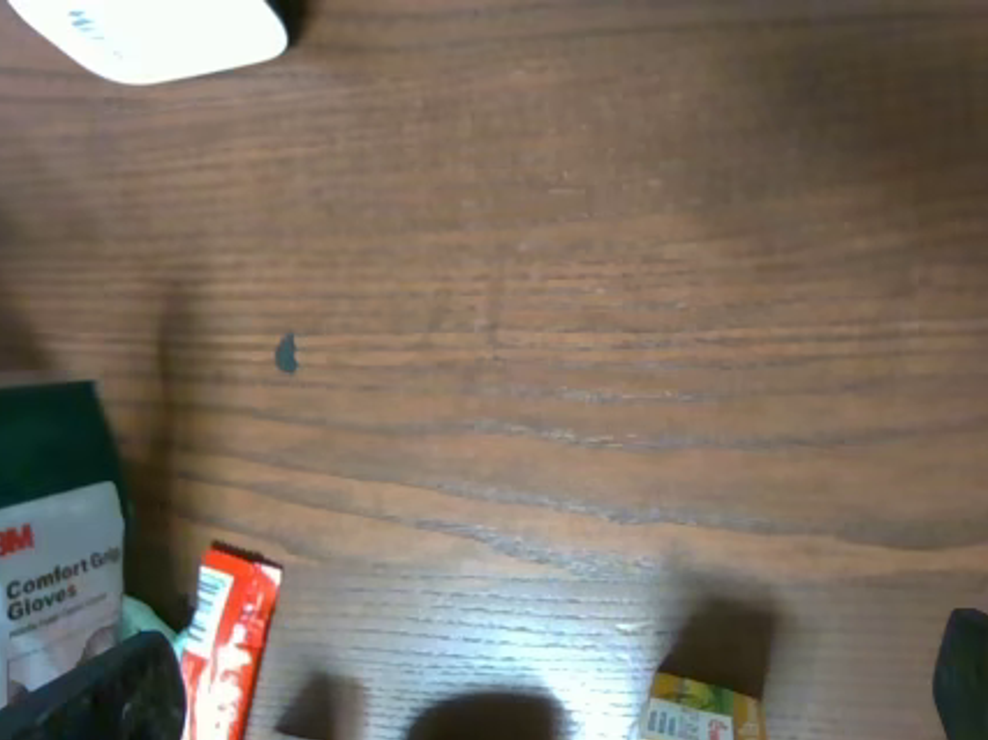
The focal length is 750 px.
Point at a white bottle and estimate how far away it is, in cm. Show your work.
Position in the image: (144, 42)
Edge pixels: (54, 42), (285, 42)
Size in the image = 285 − 54 = 231 px
Real size ≈ 8.6 cm
Distance from the camera = focal length × real size / size in the image = 750 × 8.6 / 231 = 27.9 cm
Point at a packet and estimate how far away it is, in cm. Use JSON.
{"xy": [237, 576], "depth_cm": 30.2}
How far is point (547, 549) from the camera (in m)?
0.27
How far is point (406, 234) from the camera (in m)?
0.29
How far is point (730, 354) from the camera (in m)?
0.26
